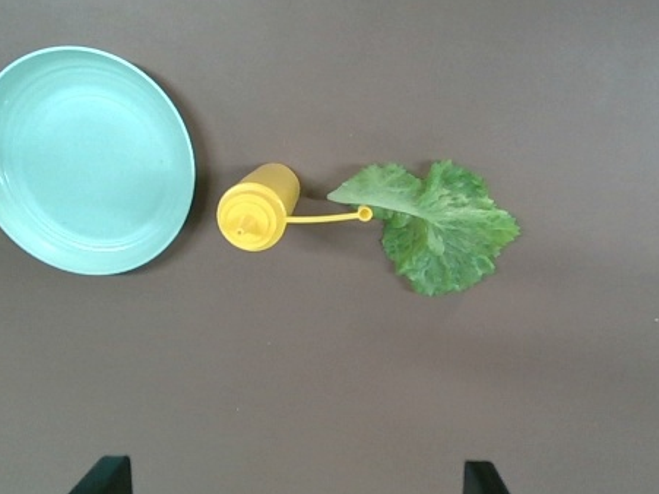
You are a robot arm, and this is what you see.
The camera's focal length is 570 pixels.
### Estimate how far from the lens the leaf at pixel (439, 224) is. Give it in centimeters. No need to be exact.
50

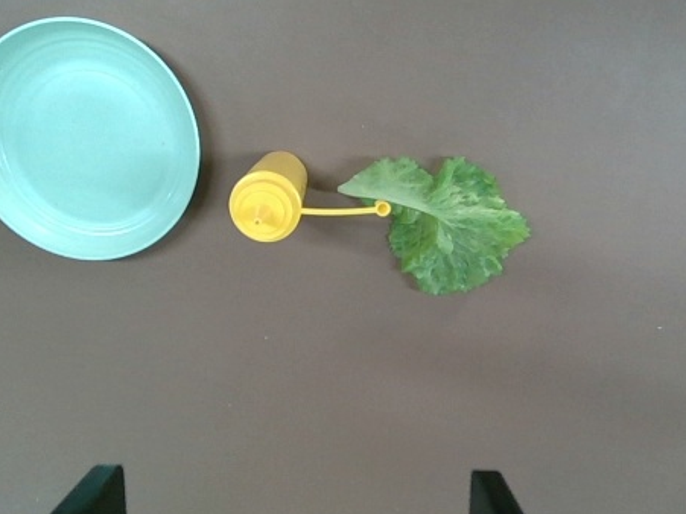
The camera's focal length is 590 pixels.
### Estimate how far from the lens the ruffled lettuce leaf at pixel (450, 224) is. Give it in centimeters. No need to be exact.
52

